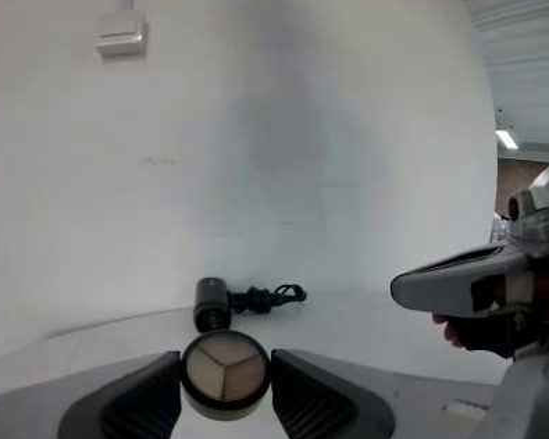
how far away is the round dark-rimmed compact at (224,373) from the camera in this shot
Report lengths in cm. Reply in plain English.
From the lens, the round dark-rimmed compact at (224,373) is about 8.1 centimeters away.
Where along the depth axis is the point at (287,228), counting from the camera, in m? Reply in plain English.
Seen from the camera, the point at (287,228) lies at a depth of 0.482 meters.
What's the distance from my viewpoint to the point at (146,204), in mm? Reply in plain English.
The point at (146,204) appears at a camera distance of 346 millimeters.
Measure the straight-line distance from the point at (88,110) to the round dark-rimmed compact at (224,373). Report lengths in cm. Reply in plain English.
The real-world distance between the point at (88,110) and the round dark-rimmed compact at (224,373) is approximately 46.3 centimeters.
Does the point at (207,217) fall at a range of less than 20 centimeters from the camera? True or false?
False.
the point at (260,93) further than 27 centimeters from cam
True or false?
True.
